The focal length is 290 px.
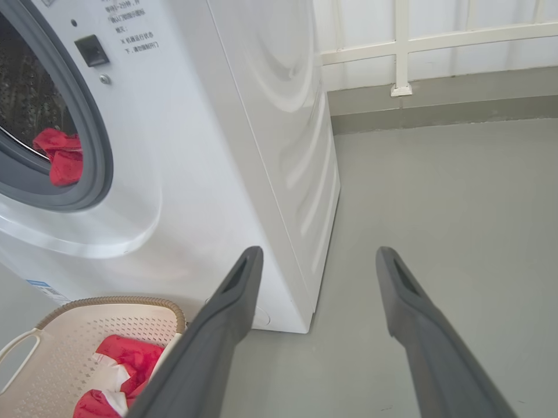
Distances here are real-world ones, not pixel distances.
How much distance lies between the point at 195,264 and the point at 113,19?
0.893 ft

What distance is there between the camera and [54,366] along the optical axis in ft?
1.569

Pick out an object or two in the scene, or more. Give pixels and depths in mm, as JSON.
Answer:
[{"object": "blue sticker", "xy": [39, 284], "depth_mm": 571}, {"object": "low step", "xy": [461, 105], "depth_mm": 752}]

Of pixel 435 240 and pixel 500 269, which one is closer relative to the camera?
pixel 500 269

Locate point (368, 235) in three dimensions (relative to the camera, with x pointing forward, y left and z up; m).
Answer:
(0.576, -0.188, -0.056)

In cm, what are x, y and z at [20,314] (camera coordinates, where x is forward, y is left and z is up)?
(70.9, 61.6, -25.2)

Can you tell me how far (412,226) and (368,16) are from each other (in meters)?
0.640

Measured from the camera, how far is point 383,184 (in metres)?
0.680

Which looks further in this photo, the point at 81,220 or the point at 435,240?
the point at 435,240

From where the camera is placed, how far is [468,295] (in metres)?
0.420

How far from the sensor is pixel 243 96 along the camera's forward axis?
25.9 centimetres

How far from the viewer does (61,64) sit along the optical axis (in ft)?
0.812

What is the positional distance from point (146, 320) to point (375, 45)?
0.895 metres

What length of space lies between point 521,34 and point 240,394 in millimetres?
1089

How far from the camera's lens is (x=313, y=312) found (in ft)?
1.519

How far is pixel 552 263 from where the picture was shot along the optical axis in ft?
1.345

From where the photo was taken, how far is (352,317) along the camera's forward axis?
456 mm

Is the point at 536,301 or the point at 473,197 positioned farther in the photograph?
the point at 473,197
